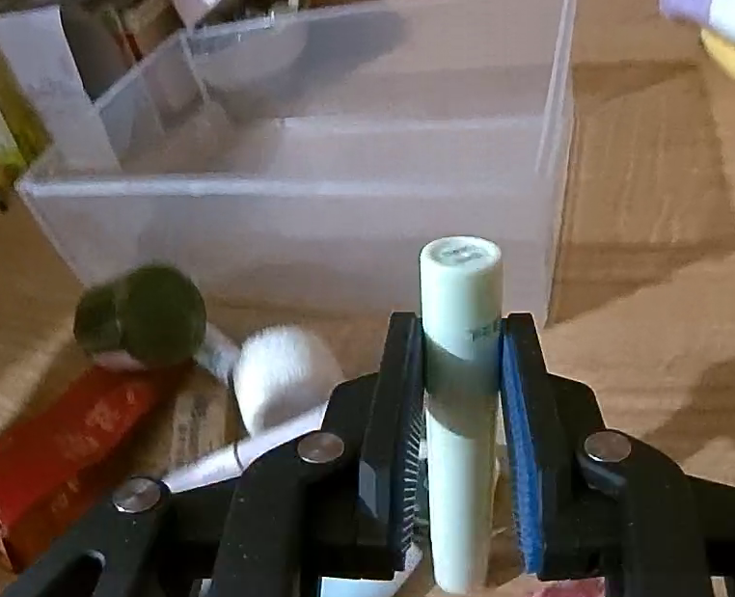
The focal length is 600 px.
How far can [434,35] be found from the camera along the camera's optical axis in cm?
29.7

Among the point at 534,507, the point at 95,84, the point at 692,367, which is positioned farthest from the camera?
the point at 95,84

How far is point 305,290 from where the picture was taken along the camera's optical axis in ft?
0.819

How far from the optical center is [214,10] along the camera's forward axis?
0.382 meters

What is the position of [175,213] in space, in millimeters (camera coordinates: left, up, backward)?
(79, 32, -234)

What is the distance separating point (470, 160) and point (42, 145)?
0.365 metres

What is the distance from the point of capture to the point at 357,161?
328mm

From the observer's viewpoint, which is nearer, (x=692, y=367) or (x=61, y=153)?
(x=692, y=367)

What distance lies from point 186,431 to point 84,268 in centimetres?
13.9

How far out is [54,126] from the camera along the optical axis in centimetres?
43.0

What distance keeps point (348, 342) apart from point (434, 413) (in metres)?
0.125

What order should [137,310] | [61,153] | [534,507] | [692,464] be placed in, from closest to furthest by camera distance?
1. [534,507]
2. [692,464]
3. [137,310]
4. [61,153]

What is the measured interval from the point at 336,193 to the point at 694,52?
27.5 centimetres

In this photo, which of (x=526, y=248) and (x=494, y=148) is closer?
(x=526, y=248)

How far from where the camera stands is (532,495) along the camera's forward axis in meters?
0.073

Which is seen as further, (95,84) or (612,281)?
(95,84)

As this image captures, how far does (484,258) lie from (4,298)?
35.7 cm

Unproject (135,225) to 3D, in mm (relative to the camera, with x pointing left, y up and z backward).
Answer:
(105, 29, -253)

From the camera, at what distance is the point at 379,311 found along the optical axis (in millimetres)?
245

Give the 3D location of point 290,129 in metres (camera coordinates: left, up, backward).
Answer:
(0.051, 0.107, -0.373)

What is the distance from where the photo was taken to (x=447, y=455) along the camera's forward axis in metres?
0.126

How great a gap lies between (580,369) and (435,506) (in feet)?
0.296

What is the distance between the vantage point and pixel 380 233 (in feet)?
0.667
